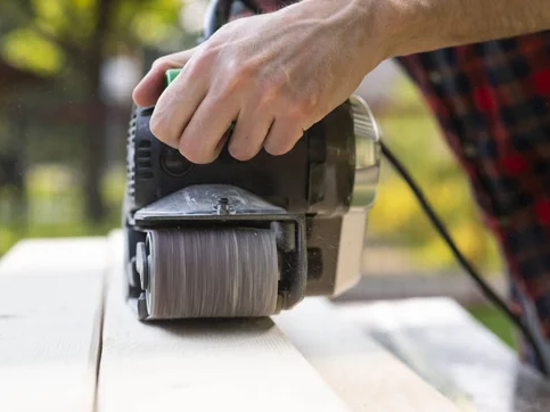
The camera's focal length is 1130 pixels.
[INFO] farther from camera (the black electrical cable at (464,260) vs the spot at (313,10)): the black electrical cable at (464,260)
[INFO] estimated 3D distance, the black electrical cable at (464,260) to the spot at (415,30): 23.8 centimeters
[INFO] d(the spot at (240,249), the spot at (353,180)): 8.7 centimeters
